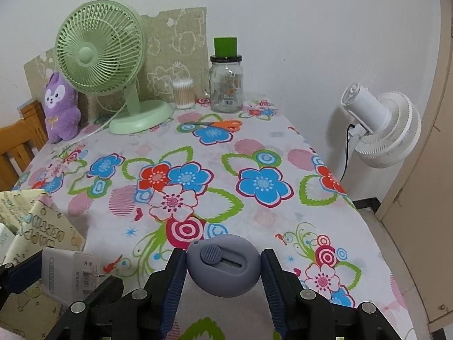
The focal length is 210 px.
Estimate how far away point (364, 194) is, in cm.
106.3
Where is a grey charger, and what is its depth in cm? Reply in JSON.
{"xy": [65, 275], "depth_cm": 10.1}
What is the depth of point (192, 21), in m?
0.398
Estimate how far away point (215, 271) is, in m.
0.110
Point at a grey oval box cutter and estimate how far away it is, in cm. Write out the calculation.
Position in the image: (223, 266)
Endpoints: (217, 235), (231, 297)
Apparent size = √((231 - 217)² + (297 - 235)²) = 64 px
Actual size ≈ 3.7 cm
Depth = focal length · actual size / apparent size = 210 · 3.7 / 64 = 12.1 cm
